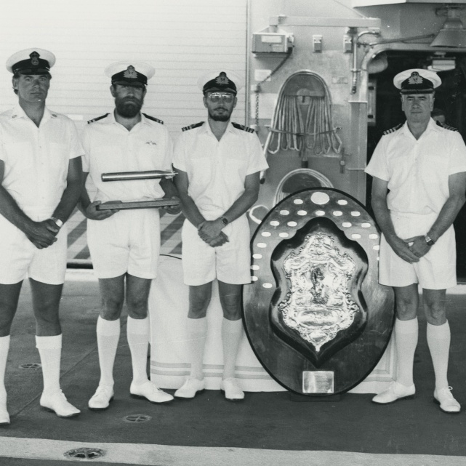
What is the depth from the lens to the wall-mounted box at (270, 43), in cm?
731.6
